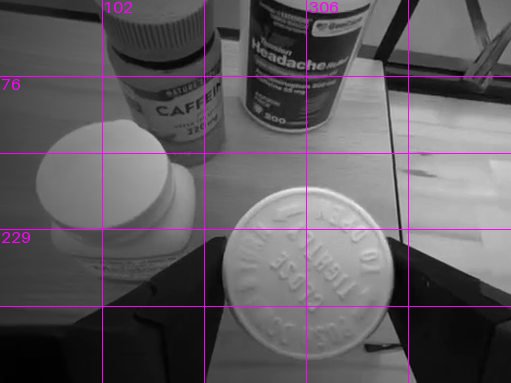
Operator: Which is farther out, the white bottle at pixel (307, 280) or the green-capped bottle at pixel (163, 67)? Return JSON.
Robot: {"result": "green-capped bottle"}
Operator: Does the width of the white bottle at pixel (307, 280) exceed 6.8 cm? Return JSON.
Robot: {"result": false}
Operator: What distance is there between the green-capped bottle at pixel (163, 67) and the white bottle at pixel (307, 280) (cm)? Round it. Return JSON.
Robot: {"result_cm": 10}
